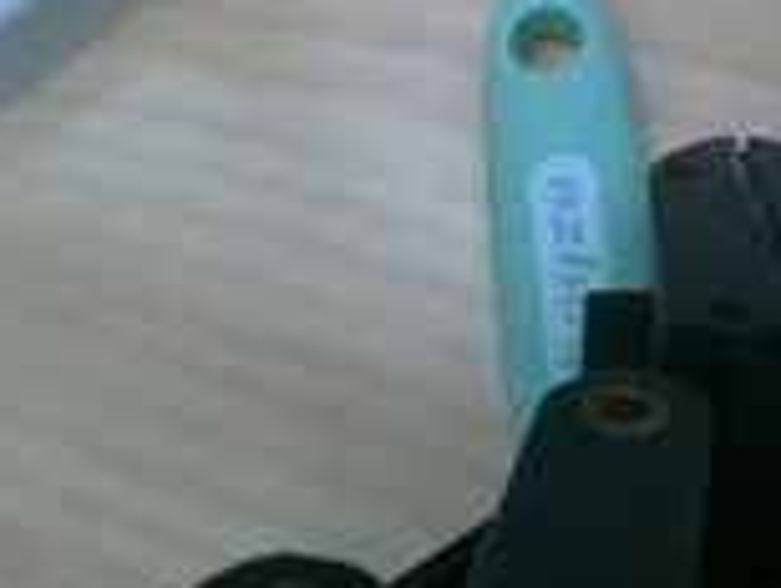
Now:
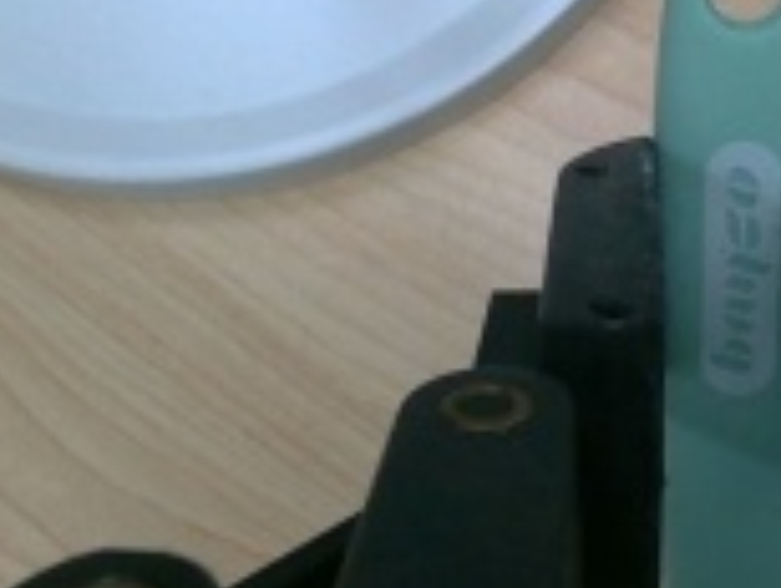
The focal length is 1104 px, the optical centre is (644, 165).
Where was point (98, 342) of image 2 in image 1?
out of view
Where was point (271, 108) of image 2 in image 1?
out of view
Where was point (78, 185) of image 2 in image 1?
out of view
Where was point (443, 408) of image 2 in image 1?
on the gripper
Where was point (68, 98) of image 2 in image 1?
out of view
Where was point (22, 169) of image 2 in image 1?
out of view
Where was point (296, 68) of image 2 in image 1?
out of view
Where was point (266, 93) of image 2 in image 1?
out of view
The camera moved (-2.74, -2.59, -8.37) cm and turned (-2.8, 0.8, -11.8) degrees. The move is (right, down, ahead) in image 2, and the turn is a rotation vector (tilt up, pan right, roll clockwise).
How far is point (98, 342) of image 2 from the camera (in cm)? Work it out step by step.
Match in image 1: out of view, so can't triangulate
Depth: about 20.1 cm
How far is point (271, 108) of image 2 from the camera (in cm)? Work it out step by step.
Match in image 1: out of view, so can't triangulate
Depth: about 20.4 cm
